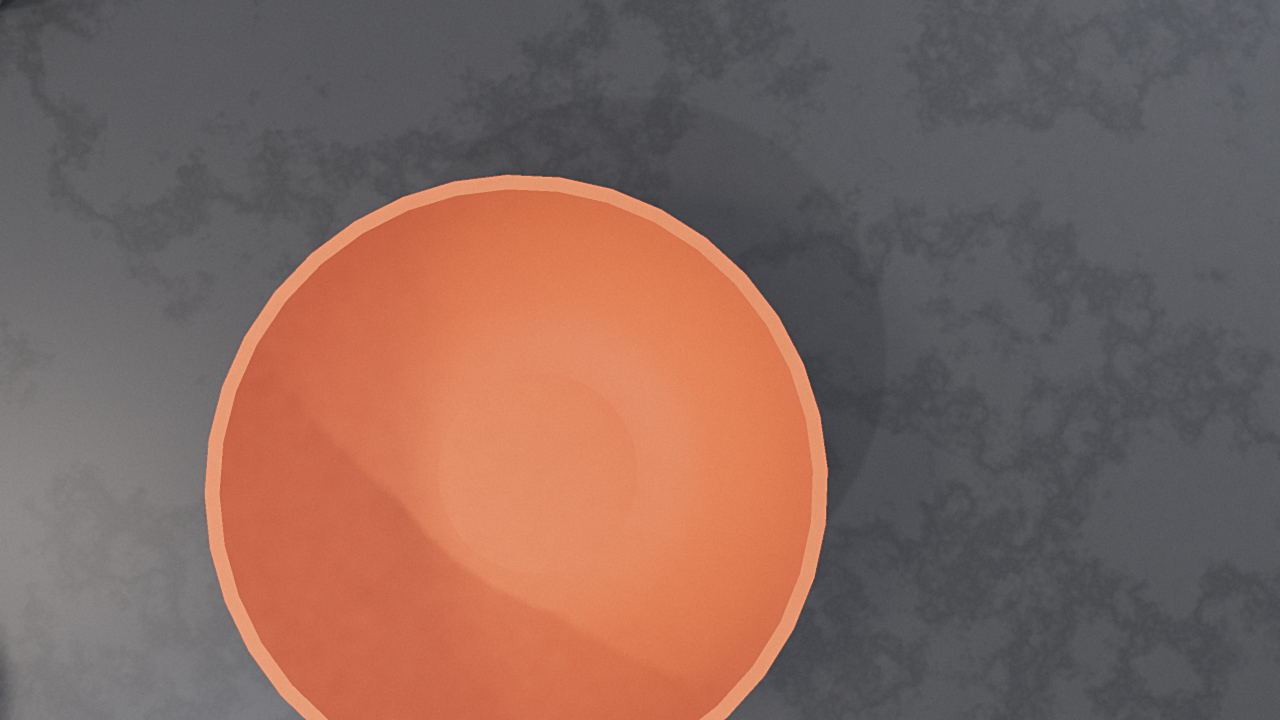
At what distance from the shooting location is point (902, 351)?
0.26 meters

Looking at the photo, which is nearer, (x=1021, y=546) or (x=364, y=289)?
(x=364, y=289)

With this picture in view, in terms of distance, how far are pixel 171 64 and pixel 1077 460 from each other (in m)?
0.25

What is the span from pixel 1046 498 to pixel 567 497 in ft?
0.40

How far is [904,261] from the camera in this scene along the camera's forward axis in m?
0.26

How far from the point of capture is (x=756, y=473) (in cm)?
23.8

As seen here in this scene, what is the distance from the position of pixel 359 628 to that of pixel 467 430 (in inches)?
2.09

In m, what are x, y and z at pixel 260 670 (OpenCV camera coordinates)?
(-0.095, 0.077, 0.257)

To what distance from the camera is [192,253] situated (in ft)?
0.87

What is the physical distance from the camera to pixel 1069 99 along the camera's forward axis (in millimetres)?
267

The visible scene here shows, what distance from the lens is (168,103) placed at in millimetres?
267

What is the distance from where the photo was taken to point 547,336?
10.14 inches

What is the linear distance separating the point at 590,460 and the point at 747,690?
2.85 inches

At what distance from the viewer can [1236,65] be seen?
268 millimetres

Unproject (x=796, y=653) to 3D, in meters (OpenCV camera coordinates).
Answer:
(0.039, 0.073, 0.258)

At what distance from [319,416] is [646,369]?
7.8 centimetres

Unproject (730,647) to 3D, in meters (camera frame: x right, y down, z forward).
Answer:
(0.020, 0.062, 0.224)

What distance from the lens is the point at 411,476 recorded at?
0.26 m

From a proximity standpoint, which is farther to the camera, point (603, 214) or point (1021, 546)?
point (1021, 546)

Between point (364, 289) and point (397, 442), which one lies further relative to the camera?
point (397, 442)
